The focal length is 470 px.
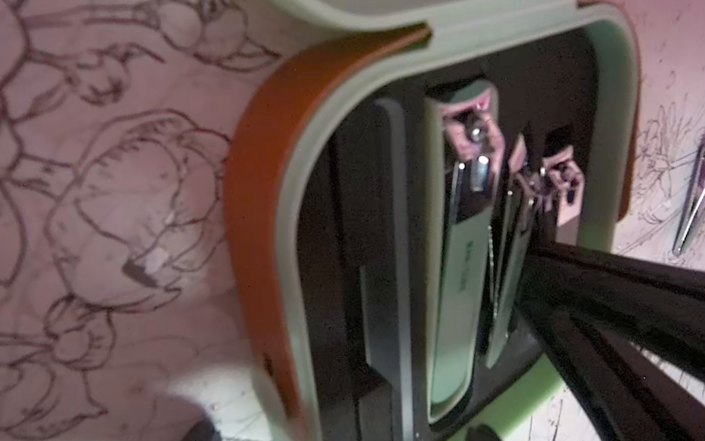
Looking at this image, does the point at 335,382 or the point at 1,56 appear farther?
the point at 335,382

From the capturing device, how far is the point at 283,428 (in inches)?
3.77

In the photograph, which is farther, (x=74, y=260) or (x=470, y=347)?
(x=470, y=347)

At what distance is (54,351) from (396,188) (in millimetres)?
61

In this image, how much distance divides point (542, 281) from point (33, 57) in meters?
0.118

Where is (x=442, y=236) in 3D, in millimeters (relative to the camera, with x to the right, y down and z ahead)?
(18, 3, 99)

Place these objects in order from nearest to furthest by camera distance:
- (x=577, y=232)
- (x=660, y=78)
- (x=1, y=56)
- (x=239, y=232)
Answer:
(x=1, y=56), (x=239, y=232), (x=577, y=232), (x=660, y=78)

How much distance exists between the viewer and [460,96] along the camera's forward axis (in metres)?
0.087

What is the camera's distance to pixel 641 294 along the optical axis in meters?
0.109

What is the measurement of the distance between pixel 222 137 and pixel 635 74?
10.2 cm

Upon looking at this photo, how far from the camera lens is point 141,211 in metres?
0.076

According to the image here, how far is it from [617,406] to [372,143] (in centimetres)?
9.2

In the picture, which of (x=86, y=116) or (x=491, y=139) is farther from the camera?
(x=491, y=139)

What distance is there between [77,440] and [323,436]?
0.046 m

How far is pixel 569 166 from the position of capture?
0.122 m

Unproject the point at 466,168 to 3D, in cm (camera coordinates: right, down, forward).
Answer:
(2.2, -1.0, 9.3)

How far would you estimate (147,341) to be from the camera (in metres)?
0.083

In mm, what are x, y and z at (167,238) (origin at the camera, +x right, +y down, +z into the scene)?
(-32, 3, 80)

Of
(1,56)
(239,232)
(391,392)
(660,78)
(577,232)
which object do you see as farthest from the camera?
(660,78)

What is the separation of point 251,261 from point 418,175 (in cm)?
3.4

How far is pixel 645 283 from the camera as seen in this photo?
11.2 centimetres

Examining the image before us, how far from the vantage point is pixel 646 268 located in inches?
4.47

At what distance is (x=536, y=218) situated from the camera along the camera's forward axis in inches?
4.71
